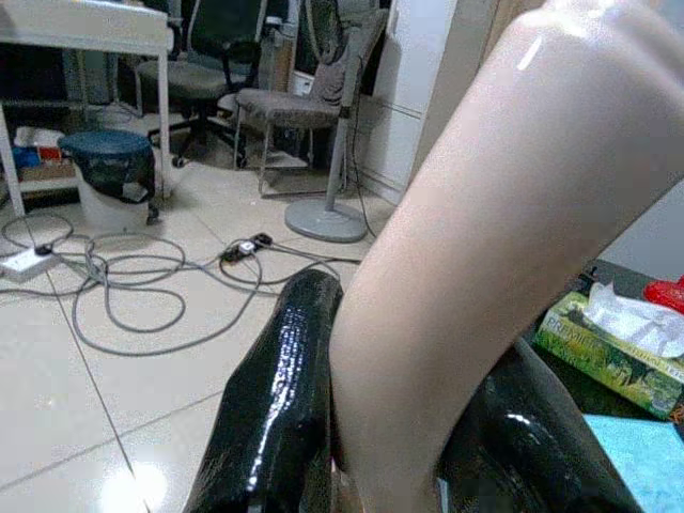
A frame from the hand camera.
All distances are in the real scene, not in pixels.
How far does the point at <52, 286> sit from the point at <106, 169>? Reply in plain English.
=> About 14.1 in.
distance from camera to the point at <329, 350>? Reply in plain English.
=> It's 2.4 in away.
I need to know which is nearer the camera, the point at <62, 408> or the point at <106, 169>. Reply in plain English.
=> The point at <62, 408> is nearer the lens.
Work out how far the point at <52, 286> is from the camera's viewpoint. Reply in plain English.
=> The depth is 43.9 in.
